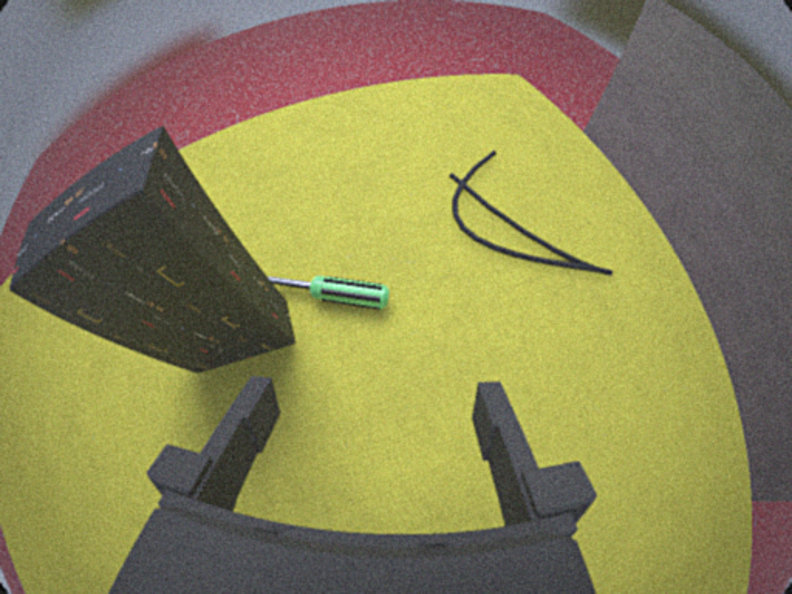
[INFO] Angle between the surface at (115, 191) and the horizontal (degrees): 0
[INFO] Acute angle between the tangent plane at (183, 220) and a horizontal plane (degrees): 90
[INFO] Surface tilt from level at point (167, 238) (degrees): 90
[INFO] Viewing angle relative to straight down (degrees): 23
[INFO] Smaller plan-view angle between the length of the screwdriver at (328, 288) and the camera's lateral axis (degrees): 9
